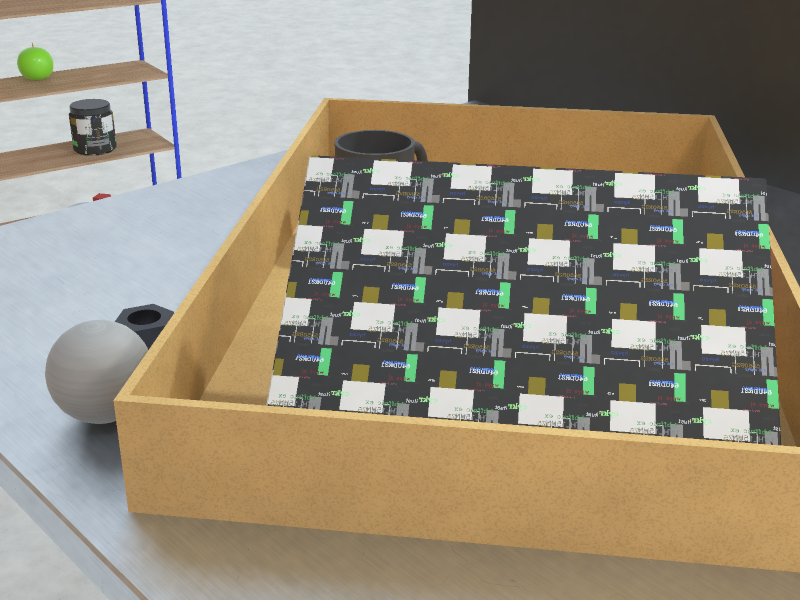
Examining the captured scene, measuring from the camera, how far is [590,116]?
1.062 meters

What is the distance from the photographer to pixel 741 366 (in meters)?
0.593

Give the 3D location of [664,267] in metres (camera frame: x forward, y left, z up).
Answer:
(0.624, -0.158, 0.019)

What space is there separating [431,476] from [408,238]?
15.8 cm

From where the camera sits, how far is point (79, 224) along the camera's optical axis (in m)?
0.976

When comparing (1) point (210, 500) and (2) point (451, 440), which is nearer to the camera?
(2) point (451, 440)

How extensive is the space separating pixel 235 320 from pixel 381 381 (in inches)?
8.20

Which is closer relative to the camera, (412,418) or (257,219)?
(412,418)

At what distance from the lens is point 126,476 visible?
0.585 metres

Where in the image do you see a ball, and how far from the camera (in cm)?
(92, 368), 63.8 cm

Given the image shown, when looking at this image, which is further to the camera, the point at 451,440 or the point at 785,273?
the point at 785,273

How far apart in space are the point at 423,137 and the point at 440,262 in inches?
18.96

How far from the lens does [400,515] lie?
0.573 meters

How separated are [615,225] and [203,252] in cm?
41.6

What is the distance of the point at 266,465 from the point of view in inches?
22.43

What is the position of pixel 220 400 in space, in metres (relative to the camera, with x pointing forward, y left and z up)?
(0.698, 0.120, -0.067)

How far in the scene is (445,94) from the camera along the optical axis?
3.780m

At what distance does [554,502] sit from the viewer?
557 millimetres
